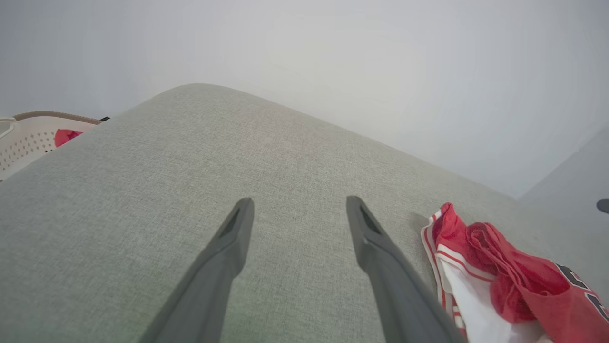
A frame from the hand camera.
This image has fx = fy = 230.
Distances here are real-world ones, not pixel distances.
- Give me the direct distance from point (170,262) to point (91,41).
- 77.4 centimetres
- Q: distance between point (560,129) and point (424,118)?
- 36.5 centimetres
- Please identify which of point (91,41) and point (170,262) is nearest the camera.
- point (170,262)
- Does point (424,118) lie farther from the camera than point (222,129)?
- yep
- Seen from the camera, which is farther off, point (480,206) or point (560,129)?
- point (560,129)
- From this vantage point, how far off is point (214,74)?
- 62.4 centimetres
